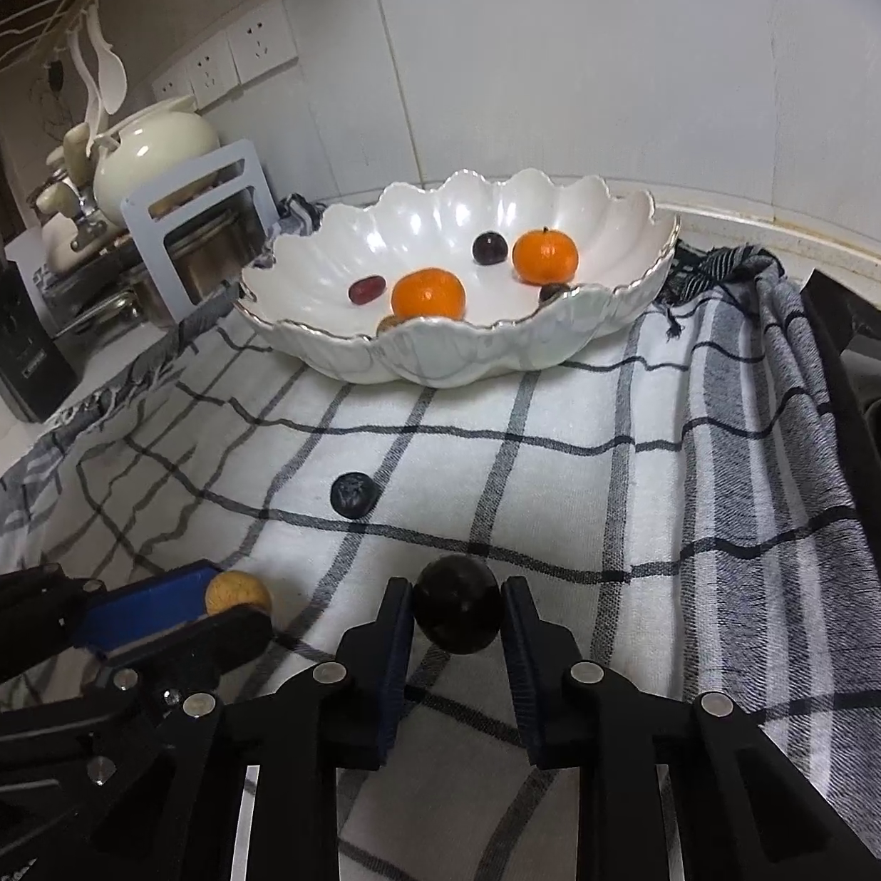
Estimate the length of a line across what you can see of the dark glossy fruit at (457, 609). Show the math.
True span ≈ 2.8 cm
Endpoints: (442, 557), (471, 652)
Span in pixels = √((471 - 442)² + (652 - 557)²) = 99 px
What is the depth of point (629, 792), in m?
0.05
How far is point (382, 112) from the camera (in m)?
0.32
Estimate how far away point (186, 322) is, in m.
0.34
